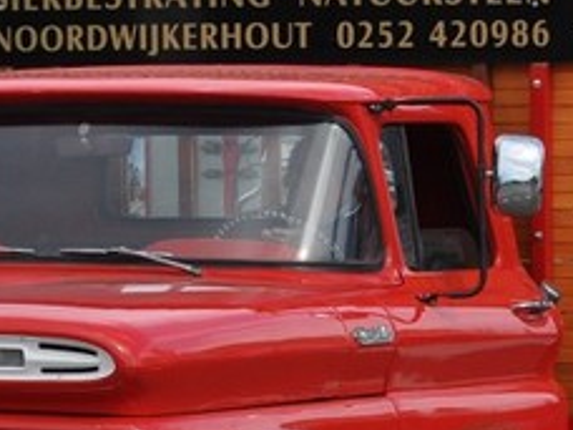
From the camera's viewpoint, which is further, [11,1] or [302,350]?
[11,1]

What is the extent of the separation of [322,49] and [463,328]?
1.69m

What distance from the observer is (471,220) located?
1261 cm

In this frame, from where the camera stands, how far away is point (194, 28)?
539 inches

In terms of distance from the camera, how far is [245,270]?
11844 mm

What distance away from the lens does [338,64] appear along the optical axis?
44.7 ft

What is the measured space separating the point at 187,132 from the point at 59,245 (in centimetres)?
53

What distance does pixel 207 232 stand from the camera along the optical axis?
12.0 meters

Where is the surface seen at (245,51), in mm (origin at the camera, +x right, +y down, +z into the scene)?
(-139, -546, 13678)

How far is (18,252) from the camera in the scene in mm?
11928

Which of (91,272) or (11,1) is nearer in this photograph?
(91,272)

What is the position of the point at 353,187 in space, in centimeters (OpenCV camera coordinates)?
(20, -8, 1214)

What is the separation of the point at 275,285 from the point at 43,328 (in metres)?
1.38

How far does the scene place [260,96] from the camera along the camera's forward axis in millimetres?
12141

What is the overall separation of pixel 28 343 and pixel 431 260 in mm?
2179

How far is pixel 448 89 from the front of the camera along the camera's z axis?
1282 cm

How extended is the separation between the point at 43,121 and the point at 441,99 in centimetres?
124

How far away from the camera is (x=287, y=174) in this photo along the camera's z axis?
12.1 metres

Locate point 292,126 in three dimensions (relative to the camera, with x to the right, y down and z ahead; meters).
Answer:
(0.02, -0.26, 12.12)

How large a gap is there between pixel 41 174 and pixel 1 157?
16 centimetres
